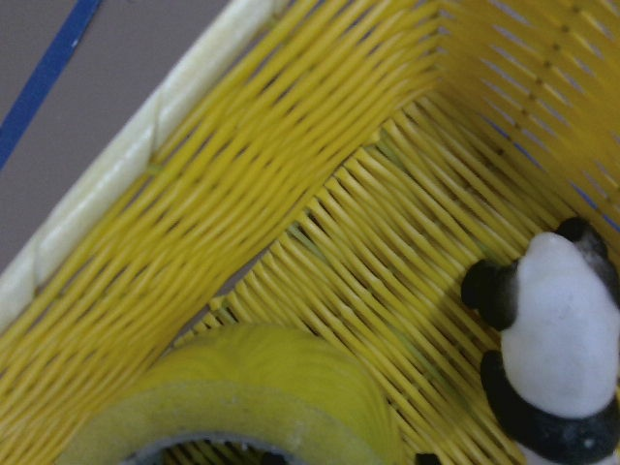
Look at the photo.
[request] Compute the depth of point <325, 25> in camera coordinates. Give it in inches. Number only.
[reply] 4
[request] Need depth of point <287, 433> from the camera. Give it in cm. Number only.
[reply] 12
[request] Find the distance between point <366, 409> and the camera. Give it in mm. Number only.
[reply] 138
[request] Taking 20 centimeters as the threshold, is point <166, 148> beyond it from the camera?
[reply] no
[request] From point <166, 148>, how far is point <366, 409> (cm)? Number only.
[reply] 10
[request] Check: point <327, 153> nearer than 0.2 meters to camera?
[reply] yes
